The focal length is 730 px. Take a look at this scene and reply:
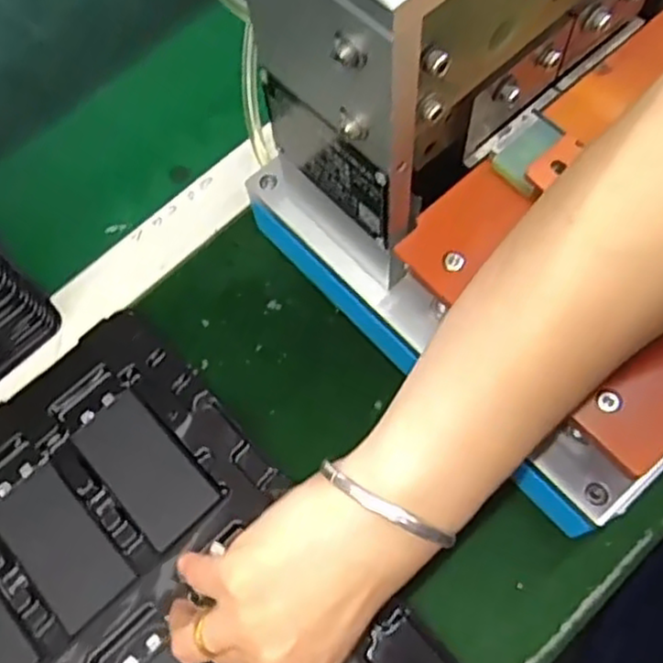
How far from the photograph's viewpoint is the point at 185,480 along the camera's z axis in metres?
0.391

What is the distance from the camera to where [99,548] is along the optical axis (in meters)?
0.380

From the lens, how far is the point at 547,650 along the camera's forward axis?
0.367 metres

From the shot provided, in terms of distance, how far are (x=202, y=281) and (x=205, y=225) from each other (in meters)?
0.042

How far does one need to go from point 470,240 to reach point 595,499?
129 mm

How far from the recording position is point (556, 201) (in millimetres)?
267

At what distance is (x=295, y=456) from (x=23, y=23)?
39.6 cm

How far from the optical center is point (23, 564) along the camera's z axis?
37.9 cm

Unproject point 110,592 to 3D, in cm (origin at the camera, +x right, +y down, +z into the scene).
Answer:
(-11.5, 13.4, 37.3)

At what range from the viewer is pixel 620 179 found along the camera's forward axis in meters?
0.249

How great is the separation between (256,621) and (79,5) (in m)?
0.485

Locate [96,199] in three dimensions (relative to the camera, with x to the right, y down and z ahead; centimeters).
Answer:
(-15.7, -8.8, 47.4)

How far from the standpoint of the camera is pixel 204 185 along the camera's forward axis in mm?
471

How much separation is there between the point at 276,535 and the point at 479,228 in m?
0.158

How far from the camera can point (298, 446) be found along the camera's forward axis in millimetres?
406

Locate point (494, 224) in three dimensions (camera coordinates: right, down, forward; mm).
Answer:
(72, -48, 328)

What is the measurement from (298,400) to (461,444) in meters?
0.167

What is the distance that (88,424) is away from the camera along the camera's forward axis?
408 millimetres
